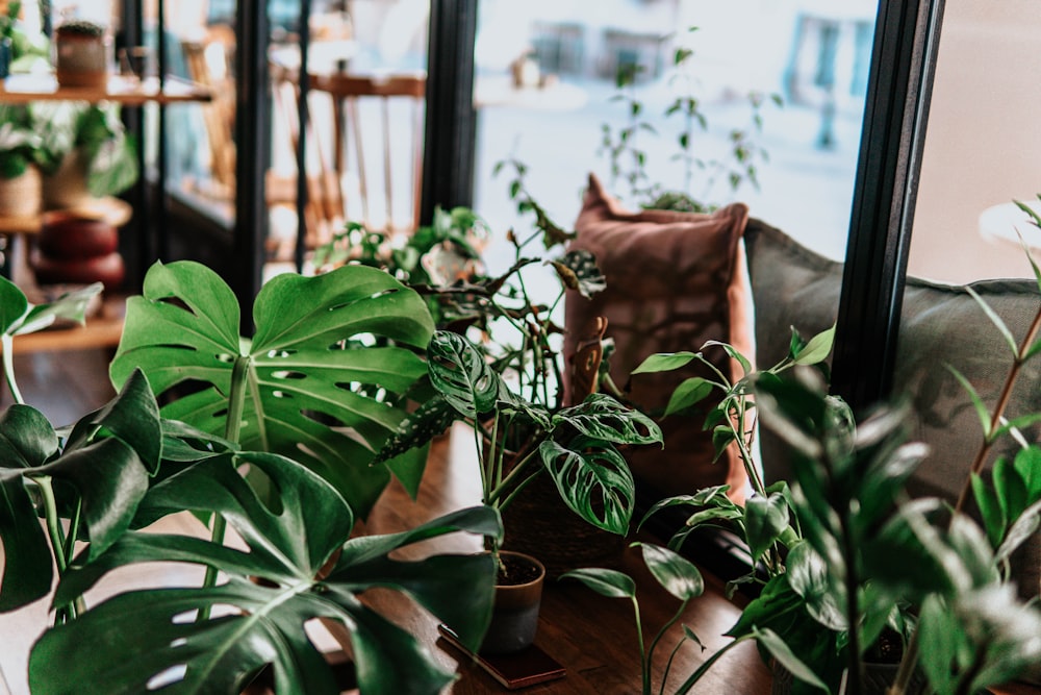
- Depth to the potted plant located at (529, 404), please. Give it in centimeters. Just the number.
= 171.9
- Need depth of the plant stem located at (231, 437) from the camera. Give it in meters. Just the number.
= 1.664
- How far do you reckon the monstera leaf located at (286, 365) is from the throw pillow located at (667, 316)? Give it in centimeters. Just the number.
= 52.4
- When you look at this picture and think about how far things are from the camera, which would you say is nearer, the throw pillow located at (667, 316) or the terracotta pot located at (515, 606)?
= terracotta pot
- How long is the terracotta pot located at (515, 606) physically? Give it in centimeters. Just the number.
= 10.7
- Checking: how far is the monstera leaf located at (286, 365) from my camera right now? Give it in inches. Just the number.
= 73.5
